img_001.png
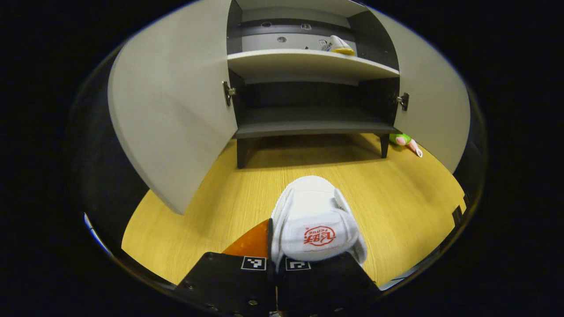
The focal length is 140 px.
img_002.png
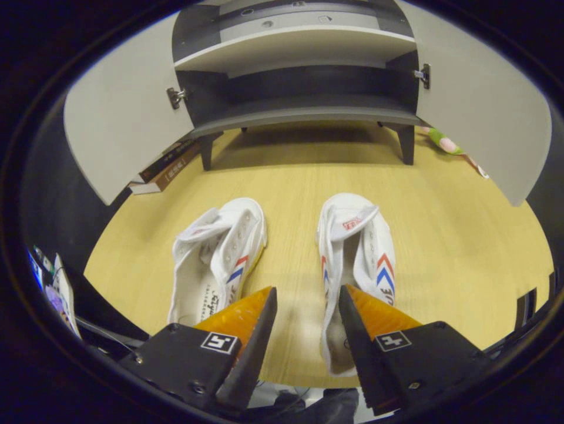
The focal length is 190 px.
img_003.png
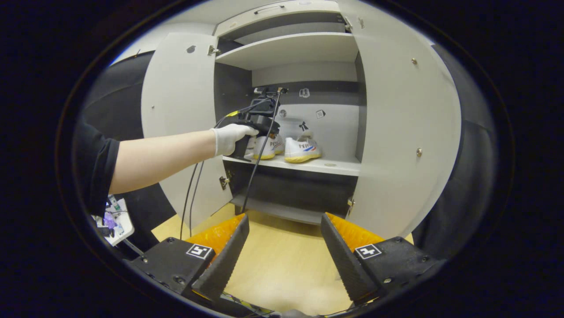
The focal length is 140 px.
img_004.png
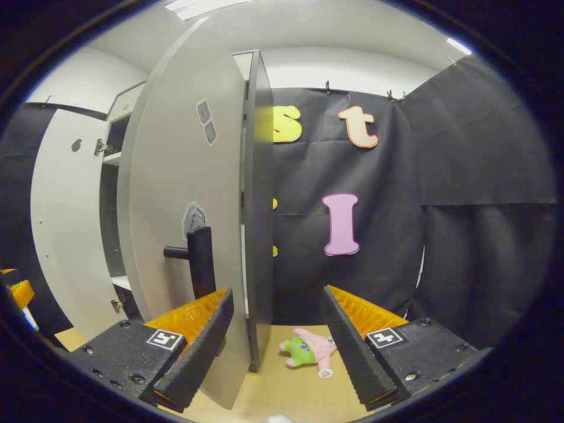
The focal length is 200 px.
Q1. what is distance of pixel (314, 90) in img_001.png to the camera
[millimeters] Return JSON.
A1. {"answer_mm": 479}

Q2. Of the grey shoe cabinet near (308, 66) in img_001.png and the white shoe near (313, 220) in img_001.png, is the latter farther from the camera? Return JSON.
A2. {"answer": false}

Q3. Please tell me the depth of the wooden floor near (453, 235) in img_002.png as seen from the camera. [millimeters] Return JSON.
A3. {"answer_mm": 187}

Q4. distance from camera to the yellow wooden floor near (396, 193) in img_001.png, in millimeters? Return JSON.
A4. {"answer_mm": 246}

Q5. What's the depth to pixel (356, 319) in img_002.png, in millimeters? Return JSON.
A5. {"answer_mm": 87}

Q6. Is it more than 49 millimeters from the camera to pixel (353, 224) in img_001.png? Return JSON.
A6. {"answer": true}

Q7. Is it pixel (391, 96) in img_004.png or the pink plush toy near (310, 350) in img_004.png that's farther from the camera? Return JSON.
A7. {"answer": "pixel (391, 96) in img_004.png"}

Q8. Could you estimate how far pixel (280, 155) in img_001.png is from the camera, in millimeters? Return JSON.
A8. {"answer_mm": 430}

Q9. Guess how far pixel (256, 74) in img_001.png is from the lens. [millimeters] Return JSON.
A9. {"answer_mm": 364}

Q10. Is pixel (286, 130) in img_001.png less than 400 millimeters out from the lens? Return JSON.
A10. {"answer": true}

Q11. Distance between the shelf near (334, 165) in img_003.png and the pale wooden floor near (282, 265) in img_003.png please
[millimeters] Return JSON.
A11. {"answer_mm": 409}

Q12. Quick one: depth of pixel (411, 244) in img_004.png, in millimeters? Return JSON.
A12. {"answer_mm": 805}

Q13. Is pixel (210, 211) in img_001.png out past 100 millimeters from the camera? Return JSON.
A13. {"answer": true}

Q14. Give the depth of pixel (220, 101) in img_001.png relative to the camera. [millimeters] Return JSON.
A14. {"answer_mm": 218}

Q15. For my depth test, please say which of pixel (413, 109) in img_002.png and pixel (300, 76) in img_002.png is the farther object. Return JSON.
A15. {"answer": "pixel (300, 76) in img_002.png"}

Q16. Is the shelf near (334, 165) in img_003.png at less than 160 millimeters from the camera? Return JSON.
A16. {"answer": false}

